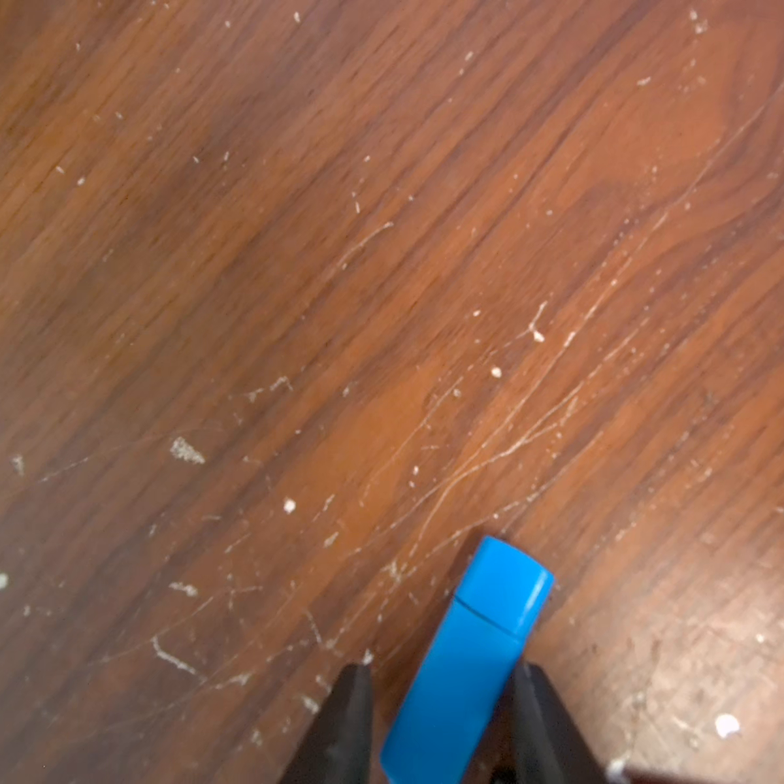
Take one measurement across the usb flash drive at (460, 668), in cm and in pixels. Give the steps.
Physical size ≈ 1.7 cm
Opposite edges: (427, 653), (503, 688)
Size in the image = √((503 - 427)² + (688 - 653)²) = 84 px
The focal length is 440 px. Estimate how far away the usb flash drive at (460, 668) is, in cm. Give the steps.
Distance = focal length × physical size / size in the image = 440 × 1.7 / 84 = 8.9 cm
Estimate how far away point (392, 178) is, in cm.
11.4
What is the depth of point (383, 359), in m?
0.109
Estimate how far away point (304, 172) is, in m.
0.116
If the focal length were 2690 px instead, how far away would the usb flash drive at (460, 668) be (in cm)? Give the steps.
Distance = focal length × physical size / size in the image = 2690 × 1.7 / 84 = 54.4 cm
